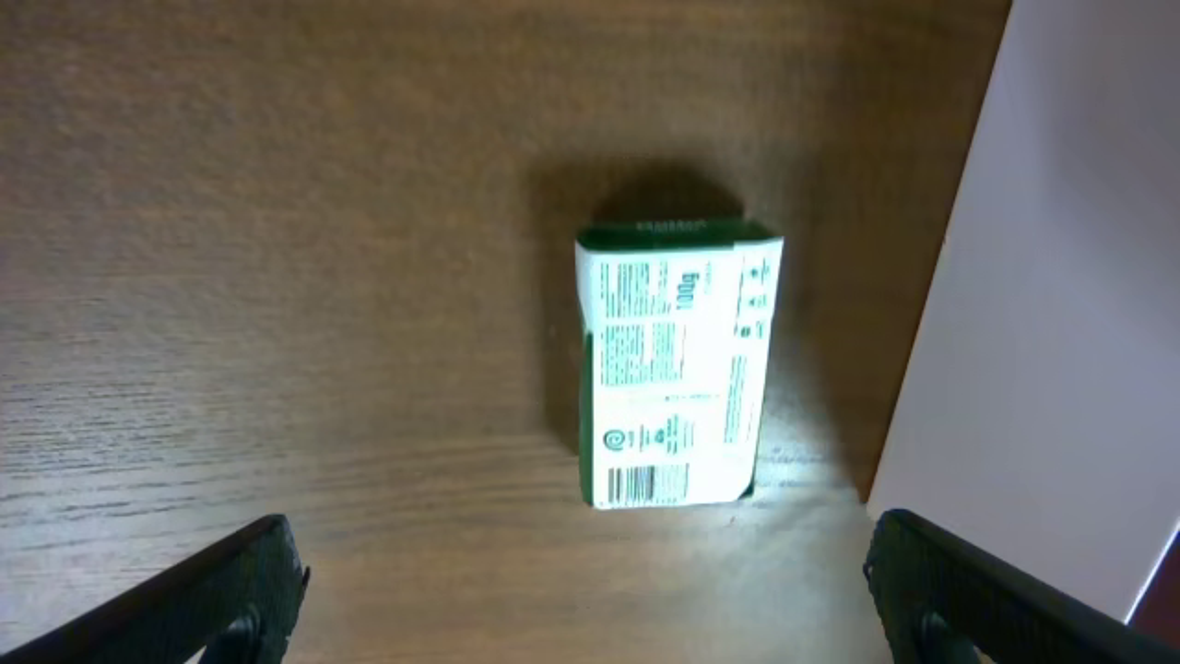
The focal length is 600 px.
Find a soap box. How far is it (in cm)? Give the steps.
Pixel: (677, 277)
Edge pixels: (583, 365), (766, 362)
Size in the image = sqrt((766 - 583)**2 + (365 - 362)**2) = 183 px
Physical size ~ 5.4 cm
Distance = focal length * physical size / size in the image = 600 * 5.4 / 183 = 17.7 cm
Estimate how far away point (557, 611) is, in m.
0.24
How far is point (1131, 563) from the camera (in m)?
0.14
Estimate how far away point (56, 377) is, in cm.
17.8
